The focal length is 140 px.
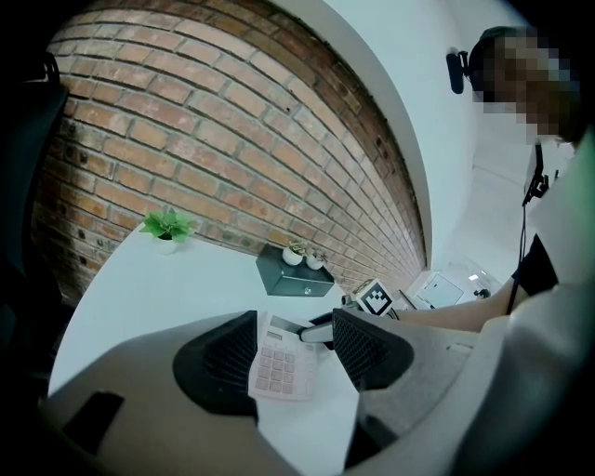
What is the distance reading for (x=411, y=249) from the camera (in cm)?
127.1

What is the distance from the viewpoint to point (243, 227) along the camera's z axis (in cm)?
42.6

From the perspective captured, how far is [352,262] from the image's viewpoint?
82.0 centimetres

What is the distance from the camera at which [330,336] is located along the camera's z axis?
22.9 centimetres

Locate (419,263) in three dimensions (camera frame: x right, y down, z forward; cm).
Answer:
(197.9, 41.5, 184.8)

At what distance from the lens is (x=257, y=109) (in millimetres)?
279

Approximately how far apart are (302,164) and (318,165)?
0.193ft

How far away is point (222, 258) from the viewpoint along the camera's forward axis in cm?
37.7

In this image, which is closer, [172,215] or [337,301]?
[172,215]

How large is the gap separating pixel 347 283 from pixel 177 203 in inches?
39.26

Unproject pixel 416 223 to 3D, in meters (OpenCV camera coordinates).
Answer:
(1.024, -0.126, 1.008)

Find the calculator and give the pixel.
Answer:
(284, 361)

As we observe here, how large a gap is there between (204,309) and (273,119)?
475mm

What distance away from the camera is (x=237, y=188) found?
36.3 centimetres

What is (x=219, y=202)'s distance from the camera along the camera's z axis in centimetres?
36.0

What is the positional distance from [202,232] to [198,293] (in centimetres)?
20.4

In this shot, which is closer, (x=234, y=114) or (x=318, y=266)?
(x=234, y=114)

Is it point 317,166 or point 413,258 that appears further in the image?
point 413,258
